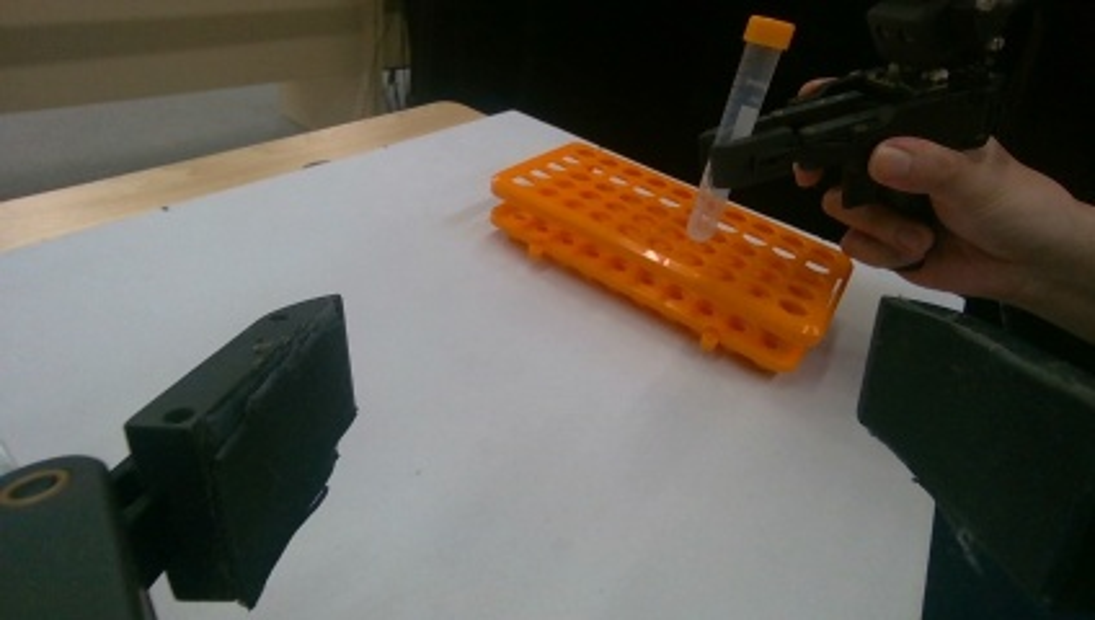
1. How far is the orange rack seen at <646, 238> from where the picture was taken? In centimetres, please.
About 37.0 cm
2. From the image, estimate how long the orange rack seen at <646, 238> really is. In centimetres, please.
About 23.9 cm
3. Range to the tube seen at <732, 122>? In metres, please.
About 0.282 m
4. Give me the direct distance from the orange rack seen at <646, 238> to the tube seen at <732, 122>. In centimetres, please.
About 10.4 cm
